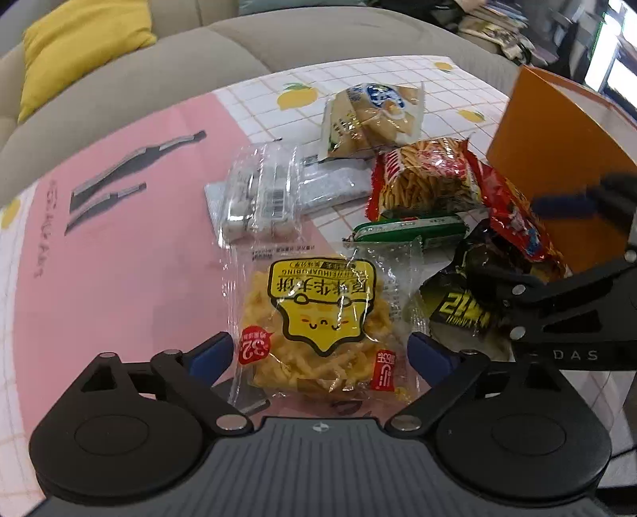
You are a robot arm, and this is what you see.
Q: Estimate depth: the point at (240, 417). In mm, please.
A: Roughly 62 mm
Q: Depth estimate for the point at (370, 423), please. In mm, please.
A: Roughly 61 mm
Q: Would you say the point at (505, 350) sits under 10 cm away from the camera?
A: Nope
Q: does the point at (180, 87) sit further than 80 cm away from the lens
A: Nope
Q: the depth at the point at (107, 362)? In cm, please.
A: Roughly 7.6 cm
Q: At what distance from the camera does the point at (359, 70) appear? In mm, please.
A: Roughly 383 mm
